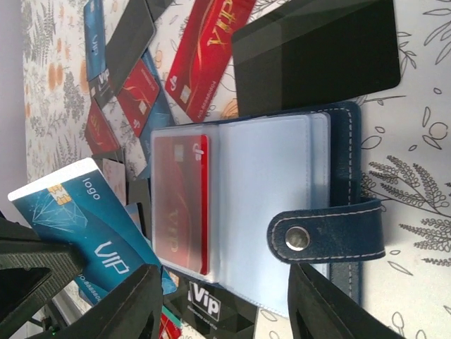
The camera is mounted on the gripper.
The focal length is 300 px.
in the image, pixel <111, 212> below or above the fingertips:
Above.
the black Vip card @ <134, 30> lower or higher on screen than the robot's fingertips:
Higher.
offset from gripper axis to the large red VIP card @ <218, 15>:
0.8 centimetres to the left / 7.9 centimetres up.
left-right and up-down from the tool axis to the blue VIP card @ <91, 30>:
15.4 centimetres to the left / 7.1 centimetres up.
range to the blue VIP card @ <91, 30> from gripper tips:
33.4 centimetres.
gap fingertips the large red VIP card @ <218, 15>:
15.7 centimetres.
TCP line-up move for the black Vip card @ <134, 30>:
8.3 centimetres to the left / 7.1 centimetres up.
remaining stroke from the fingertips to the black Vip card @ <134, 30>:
21.0 centimetres.
